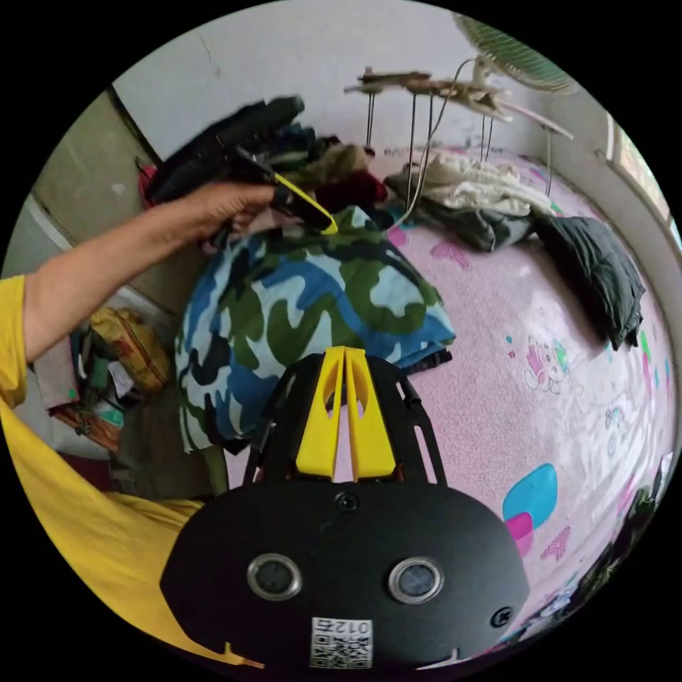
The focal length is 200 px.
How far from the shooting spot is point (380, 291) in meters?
0.22

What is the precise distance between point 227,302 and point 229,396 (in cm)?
13.5

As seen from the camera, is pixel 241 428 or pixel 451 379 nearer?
pixel 241 428

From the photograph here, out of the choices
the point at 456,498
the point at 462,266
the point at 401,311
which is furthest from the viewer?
the point at 462,266

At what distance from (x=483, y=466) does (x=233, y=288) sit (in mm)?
445

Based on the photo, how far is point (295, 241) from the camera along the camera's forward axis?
0.29m

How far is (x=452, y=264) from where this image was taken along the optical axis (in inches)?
13.64

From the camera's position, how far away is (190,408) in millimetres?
228

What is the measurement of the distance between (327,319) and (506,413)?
28.8 cm

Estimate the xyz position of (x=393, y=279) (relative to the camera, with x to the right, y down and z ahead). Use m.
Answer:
(0.065, -0.080, 0.224)

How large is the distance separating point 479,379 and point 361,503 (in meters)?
0.29

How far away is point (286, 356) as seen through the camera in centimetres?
21.1

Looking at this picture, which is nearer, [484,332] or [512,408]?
[512,408]

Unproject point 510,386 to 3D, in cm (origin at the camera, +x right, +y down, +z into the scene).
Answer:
(26.4, 5.9, 23.5)

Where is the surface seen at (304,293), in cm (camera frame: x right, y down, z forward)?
(-4.0, -6.4, 23.3)

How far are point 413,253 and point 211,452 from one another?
1.781 ft

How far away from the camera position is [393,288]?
218mm

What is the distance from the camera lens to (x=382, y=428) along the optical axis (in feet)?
0.23

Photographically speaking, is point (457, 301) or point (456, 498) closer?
point (456, 498)

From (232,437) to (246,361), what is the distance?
0.10 metres

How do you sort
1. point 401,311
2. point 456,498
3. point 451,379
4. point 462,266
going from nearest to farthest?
point 456,498
point 401,311
point 451,379
point 462,266

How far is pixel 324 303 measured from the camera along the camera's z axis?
221 mm

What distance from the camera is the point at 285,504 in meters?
0.04
